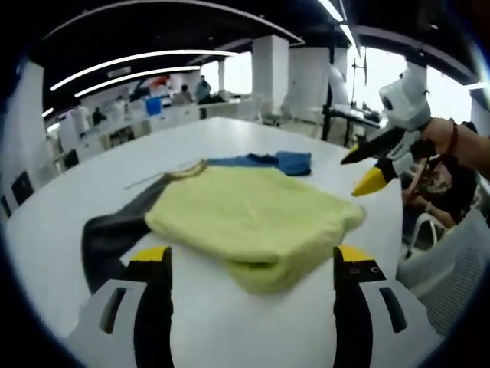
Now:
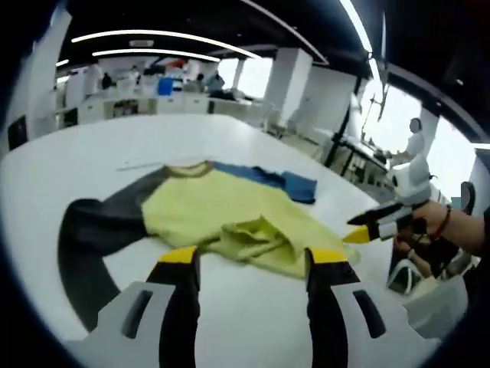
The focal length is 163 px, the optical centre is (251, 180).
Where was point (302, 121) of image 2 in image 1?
[295, 104]
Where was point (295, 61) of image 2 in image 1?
[272, 49]
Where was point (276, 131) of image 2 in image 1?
[271, 121]
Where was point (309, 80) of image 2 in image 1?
[291, 63]
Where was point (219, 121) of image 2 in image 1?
[209, 124]
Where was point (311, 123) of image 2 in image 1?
[304, 104]
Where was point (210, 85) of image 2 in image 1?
[198, 93]
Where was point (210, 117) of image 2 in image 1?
[200, 122]
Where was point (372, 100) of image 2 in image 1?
[354, 66]
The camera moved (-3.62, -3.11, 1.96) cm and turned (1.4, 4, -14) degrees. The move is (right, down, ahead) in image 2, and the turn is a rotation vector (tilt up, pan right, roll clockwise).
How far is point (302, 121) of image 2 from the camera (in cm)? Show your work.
In image 1: (295, 104)
Lens distortion: too large to triangulate
Depth by eye: about 460.7 cm
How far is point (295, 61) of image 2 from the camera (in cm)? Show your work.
In image 1: (272, 49)
Lens distortion: too large to triangulate
Depth by eye: about 324.9 cm
